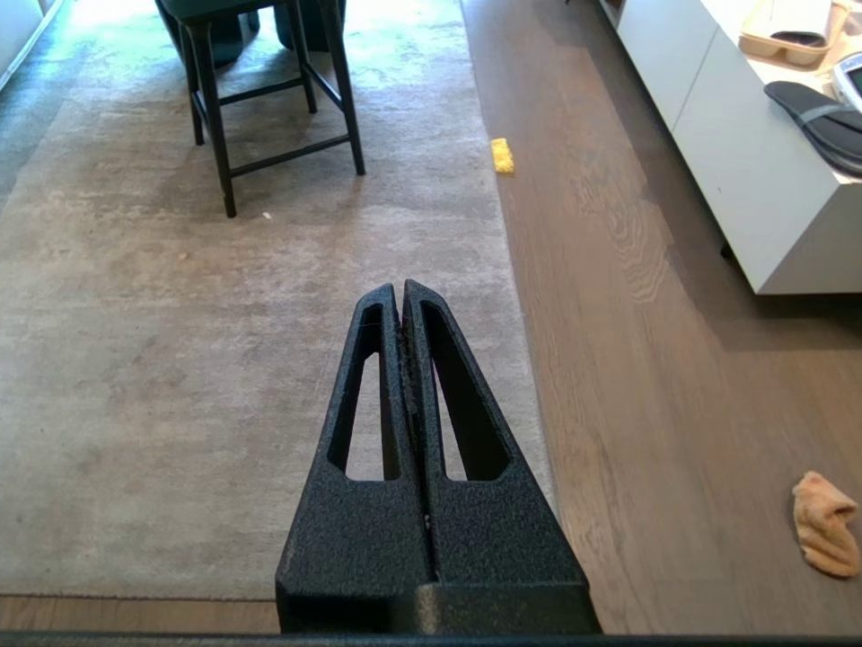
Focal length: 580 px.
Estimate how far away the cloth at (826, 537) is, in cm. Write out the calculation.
True span: about 16.9 cm
Edge pixels: (822, 475), (829, 575)
Span in the image = sqrt((829 - 822)^2 + (575 - 475)^2) = 100 px
Distance from the camera = focal length * true span / span in the image = 580 * 16.9 / 100 = 98.0 cm
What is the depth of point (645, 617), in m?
0.966
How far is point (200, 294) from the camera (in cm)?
144.6
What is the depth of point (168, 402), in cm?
126.3
